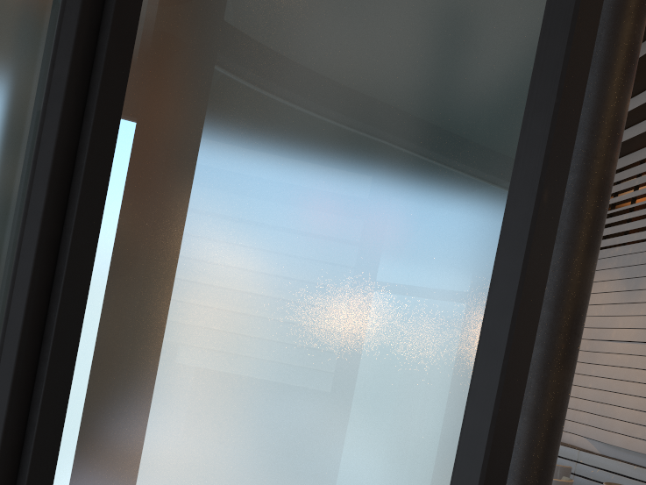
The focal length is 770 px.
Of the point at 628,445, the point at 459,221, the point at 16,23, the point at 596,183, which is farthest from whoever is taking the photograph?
the point at 628,445

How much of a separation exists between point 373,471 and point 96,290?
389 millimetres

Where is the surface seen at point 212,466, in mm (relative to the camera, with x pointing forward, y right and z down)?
(759, -112, 226)

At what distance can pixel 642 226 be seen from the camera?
11083 mm

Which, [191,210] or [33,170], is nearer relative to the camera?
[33,170]

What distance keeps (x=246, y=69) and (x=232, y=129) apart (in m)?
0.06

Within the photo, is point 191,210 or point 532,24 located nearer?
point 532,24

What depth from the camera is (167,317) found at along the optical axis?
2.69 ft

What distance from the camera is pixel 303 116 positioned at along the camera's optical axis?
2.59ft

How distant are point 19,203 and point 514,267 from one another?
474mm

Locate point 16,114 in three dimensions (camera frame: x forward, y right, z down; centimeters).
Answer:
(75, -29, -12)

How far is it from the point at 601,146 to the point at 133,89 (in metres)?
4.78

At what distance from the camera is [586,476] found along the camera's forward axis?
34.3 feet

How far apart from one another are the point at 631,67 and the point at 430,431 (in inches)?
205

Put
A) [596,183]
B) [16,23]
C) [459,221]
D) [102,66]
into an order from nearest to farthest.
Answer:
[459,221] < [16,23] < [102,66] < [596,183]

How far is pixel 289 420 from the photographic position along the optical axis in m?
0.73

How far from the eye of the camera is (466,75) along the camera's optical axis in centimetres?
70

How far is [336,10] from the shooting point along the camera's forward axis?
2.62ft

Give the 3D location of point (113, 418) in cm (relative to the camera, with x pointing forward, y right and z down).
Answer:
(82, -23, 19)

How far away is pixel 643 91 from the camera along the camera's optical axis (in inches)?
424

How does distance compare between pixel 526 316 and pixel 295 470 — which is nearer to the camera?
pixel 526 316

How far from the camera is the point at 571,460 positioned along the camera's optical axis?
35.5 feet
